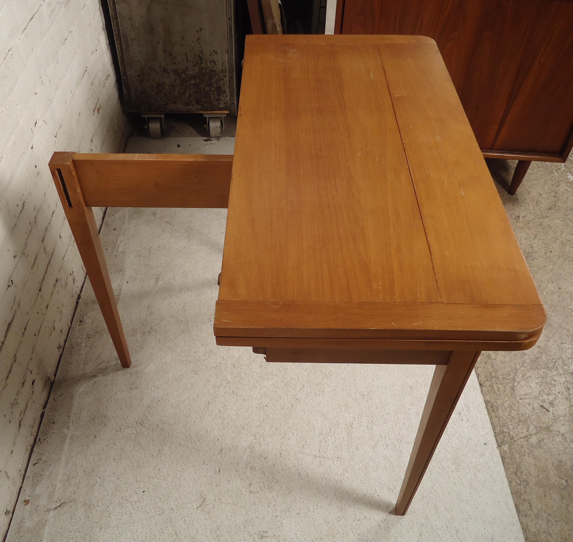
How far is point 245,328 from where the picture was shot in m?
0.65

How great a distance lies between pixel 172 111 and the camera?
7.31 feet

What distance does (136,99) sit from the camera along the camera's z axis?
2.17 meters

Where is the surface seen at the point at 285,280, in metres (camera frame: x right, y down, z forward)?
(0.00, 0.01, 0.70)

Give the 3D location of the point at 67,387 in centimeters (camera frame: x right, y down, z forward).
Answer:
(-62, 33, 138)

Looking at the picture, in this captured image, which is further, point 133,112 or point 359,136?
point 133,112

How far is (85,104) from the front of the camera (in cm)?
175

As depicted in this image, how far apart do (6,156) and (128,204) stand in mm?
367

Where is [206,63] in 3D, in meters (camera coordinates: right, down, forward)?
(-0.34, -0.89, 2.09)

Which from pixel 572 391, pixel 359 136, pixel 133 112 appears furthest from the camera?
pixel 133 112

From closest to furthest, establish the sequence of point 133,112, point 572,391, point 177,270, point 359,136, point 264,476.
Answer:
point 359,136 → point 264,476 → point 572,391 → point 177,270 → point 133,112

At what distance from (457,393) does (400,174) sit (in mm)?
391

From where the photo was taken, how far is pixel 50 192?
4.68 ft

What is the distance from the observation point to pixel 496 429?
134 cm

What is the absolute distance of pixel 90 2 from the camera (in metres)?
1.80

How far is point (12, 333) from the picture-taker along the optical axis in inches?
46.4

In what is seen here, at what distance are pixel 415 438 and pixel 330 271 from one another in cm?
67

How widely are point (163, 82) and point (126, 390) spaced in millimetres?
1386

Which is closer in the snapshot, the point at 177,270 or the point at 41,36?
the point at 41,36

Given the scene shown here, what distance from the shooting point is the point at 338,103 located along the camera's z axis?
1059 mm

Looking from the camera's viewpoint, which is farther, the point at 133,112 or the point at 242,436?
the point at 133,112

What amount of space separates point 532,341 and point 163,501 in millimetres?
926

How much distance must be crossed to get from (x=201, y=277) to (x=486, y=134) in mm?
1217
